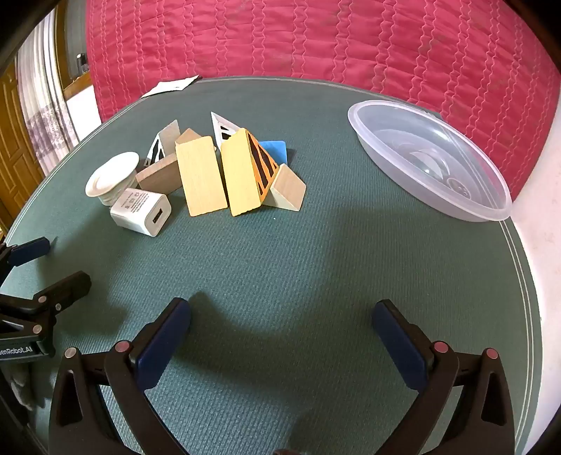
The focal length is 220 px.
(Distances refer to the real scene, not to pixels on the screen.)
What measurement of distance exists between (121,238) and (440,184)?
0.814ft

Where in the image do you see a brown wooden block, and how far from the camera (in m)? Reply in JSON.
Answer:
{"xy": [158, 177], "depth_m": 0.148}

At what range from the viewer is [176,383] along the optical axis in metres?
0.084

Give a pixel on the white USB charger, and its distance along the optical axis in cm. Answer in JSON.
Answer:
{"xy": [140, 212], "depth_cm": 12.6}

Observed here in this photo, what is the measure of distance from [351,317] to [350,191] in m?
0.104

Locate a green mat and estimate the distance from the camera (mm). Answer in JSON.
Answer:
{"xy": [281, 252], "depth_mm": 134}

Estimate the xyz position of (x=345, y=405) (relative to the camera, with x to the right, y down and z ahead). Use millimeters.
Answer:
(32, 84, 80)

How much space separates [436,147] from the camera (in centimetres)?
23.7

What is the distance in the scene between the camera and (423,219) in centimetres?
15.4

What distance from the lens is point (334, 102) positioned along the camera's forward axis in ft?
1.017

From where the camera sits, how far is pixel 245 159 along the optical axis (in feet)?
0.446

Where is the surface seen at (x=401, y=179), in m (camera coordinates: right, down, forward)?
(0.101, -0.049, 0.157)

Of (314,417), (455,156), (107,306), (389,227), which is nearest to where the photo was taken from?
(314,417)

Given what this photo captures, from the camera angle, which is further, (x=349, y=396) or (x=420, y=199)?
(x=420, y=199)

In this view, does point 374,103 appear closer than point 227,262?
No

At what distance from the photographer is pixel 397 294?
0.116m

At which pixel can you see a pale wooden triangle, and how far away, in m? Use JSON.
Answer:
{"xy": [288, 189], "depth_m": 0.152}

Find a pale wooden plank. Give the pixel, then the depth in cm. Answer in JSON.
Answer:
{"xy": [200, 175], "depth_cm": 14.7}

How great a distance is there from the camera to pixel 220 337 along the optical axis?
0.101m

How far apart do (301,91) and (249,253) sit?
0.354 m

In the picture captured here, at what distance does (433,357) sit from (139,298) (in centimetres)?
15.4

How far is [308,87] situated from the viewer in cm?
36.1

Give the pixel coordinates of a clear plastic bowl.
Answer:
[438, 189]
